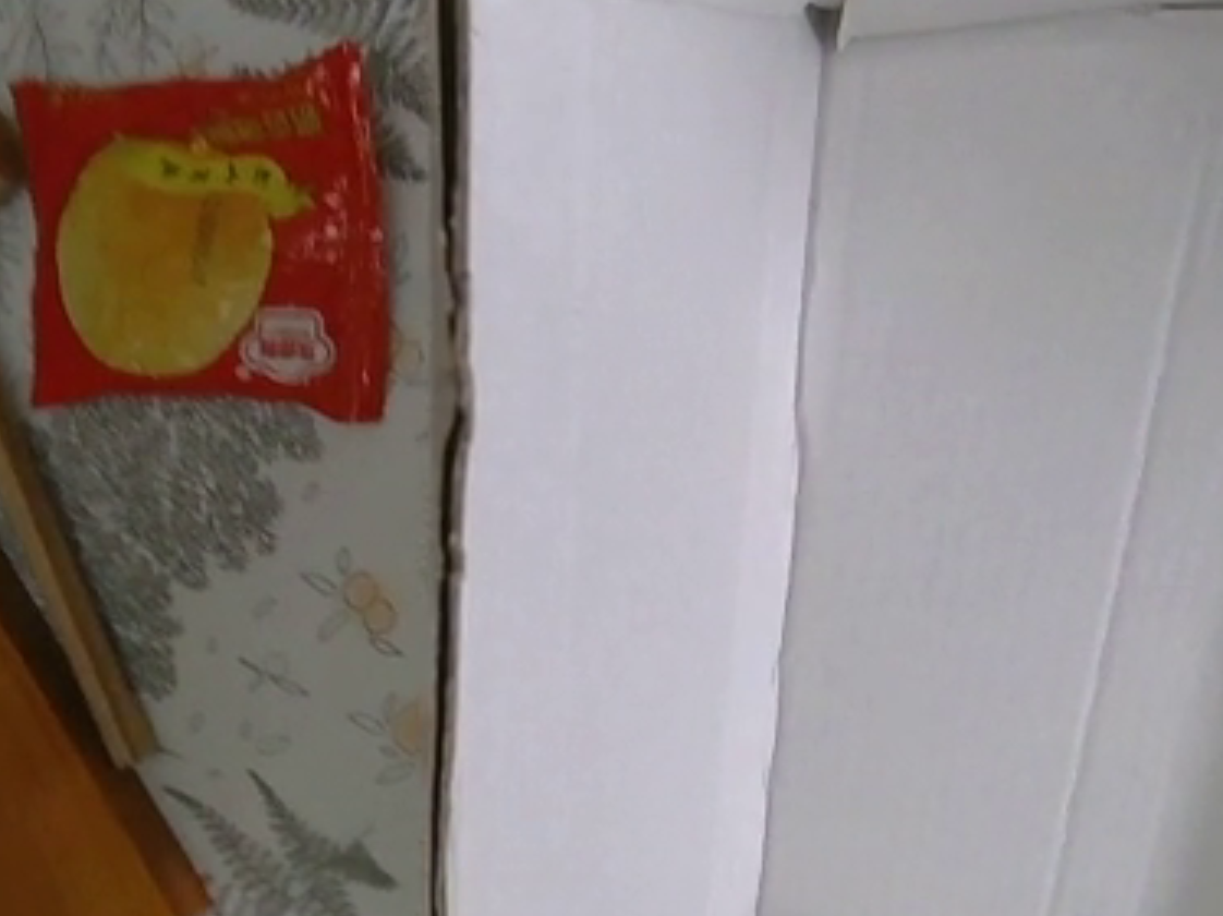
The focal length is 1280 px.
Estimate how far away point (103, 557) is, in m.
0.350
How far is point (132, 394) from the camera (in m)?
0.330
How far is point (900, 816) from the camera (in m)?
0.255
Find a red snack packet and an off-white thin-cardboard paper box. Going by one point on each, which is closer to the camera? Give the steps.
Red snack packet: at (207, 211), depth: about 31.1 cm
Off-white thin-cardboard paper box: at (963, 505), depth: about 23.1 cm
Comparison: 23.1 < 31.1
Closer to the camera: off-white thin-cardboard paper box
